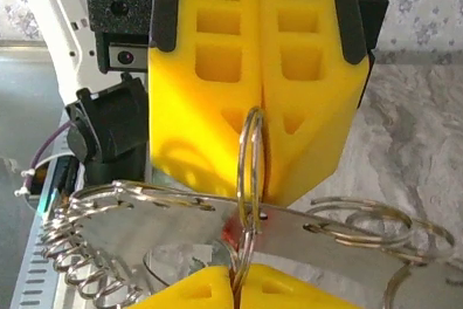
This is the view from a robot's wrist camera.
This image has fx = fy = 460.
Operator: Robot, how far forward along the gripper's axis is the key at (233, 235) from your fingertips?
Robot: Approx. 11 mm.
